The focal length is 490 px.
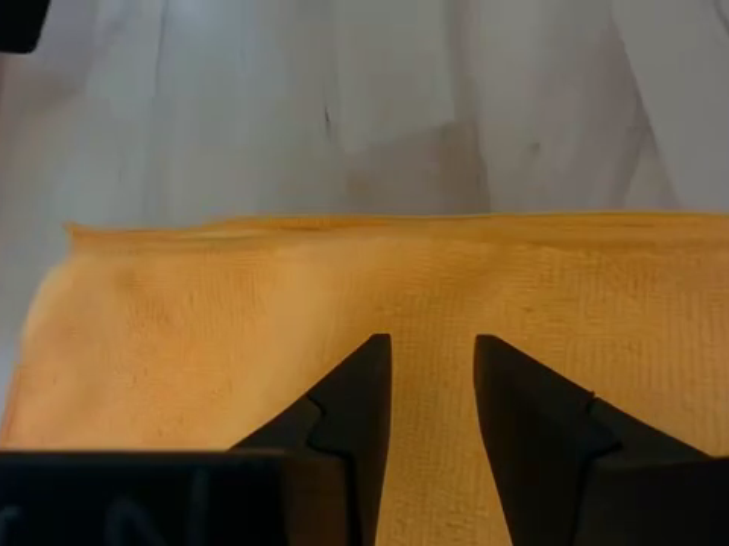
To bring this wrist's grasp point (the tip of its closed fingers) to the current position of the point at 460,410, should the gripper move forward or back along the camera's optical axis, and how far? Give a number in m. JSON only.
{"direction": "forward", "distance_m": 0.020}

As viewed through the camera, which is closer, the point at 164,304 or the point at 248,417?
the point at 248,417

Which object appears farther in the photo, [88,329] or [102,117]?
[102,117]

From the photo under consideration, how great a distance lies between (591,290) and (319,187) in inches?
3.84

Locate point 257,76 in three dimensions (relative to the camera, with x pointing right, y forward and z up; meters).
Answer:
(-0.044, 0.209, 0.082)

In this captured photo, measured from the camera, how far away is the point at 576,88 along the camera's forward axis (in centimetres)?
14.8

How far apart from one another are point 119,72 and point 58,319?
0.129 meters

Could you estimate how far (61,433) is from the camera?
0.186 meters

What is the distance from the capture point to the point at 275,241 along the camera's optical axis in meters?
0.169

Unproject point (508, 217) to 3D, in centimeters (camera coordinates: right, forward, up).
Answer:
(4.2, 14.0, 1.6)

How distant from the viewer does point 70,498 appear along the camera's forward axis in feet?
0.116

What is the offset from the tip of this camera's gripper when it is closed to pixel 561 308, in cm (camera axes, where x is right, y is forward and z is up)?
(3.5, 1.9, 1.1)

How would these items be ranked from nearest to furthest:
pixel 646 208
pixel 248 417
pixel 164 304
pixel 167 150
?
pixel 646 208 → pixel 248 417 → pixel 164 304 → pixel 167 150

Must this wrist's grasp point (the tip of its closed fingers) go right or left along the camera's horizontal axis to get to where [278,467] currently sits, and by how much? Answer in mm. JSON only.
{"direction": "left", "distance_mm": 24}

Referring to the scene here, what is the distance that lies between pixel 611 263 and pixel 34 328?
21.6 cm

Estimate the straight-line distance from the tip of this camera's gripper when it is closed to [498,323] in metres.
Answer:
0.032

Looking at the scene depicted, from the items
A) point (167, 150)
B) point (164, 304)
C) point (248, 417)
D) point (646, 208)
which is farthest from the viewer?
point (167, 150)

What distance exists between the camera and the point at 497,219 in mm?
141

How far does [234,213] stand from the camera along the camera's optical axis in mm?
189

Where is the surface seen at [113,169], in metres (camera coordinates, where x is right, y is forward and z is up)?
(-0.113, 0.229, 0.047)

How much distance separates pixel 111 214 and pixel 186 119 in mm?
52

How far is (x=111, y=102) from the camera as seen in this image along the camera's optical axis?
246mm

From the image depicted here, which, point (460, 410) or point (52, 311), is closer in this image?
point (460, 410)

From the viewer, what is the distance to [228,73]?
218 mm

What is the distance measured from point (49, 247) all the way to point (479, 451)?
0.208 meters

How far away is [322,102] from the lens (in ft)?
0.621

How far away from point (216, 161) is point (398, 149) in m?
0.079
